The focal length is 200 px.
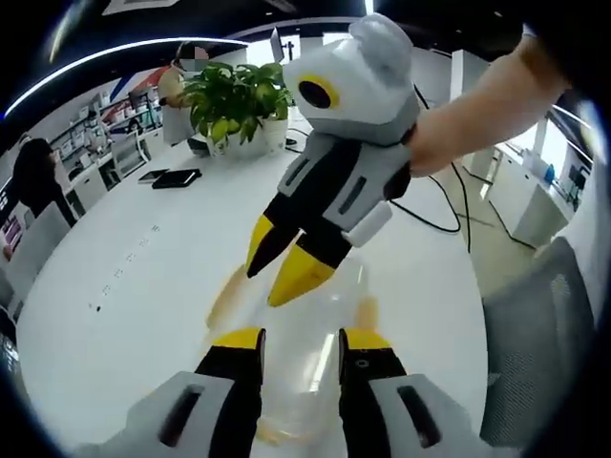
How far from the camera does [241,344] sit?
83 millimetres

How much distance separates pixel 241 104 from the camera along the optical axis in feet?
1.359

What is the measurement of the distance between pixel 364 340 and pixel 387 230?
0.854 feet

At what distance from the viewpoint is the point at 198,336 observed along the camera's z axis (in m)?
0.193

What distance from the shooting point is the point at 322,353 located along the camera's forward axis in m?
0.184

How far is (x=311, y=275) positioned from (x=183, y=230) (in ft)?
1.029

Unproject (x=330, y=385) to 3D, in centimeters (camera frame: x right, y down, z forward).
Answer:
(2.8, 14.7, 15.7)

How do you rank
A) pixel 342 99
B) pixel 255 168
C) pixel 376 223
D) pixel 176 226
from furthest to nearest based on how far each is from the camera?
1. pixel 255 168
2. pixel 176 226
3. pixel 376 223
4. pixel 342 99

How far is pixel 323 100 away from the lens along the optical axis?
9.2 centimetres

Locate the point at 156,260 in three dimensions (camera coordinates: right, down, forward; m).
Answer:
(-0.250, 0.040, 0.278)

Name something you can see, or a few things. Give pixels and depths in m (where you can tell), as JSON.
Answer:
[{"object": "yellow latch", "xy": [227, 295], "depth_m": 0.237}, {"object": "potted plant", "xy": [235, 100], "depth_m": 0.403}, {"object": "black cable", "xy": [433, 225]}, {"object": "clear plastic container", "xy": [301, 377]}, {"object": "grey chair", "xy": [539, 353]}, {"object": "white table", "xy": [143, 287], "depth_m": 0.236}]

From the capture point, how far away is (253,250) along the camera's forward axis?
151mm

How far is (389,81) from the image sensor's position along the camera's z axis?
7.2 cm

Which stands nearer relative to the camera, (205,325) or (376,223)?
(376,223)

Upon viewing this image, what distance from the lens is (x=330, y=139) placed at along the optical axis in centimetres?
13.8

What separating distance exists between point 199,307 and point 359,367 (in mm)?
223

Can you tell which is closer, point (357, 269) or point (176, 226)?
point (357, 269)

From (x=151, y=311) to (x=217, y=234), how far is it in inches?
6.65
